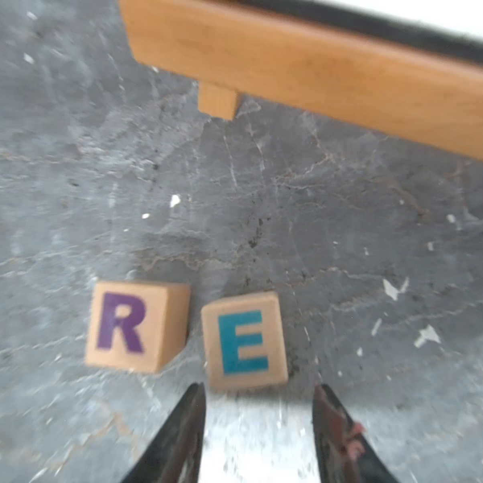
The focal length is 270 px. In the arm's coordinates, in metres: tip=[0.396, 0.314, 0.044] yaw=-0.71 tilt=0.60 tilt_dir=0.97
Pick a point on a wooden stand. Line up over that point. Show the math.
Wooden stand: pixel (349, 75)
Where the gripper would land: (265, 394)
Gap right in the picture ≈ 0.025 m
Gap up in the picture ≈ 0.092 m
Picture right, in the arm's axes = (cos(yaw), sin(yaw)) = (cos(-0.71), sin(-0.71)) = (0.758, -0.652)
Picture up, in the arm's axes = (-sin(yaw), cos(yaw)) = (0.652, 0.758)
Move = gap right × picture right + gap up × picture up = 0.025 × (0.758, -0.652) + 0.092 × (0.652, 0.758) = (0.079, 0.053) m
Target = tip + move = (0.396, 0.314) + (0.079, 0.053) = (0.475, 0.367) m
Length of the move = √(0.079² + 0.053²) = 0.095 m
Lined up before the move (within 0.02 m)? 0.095 ≥ 0.02, so no
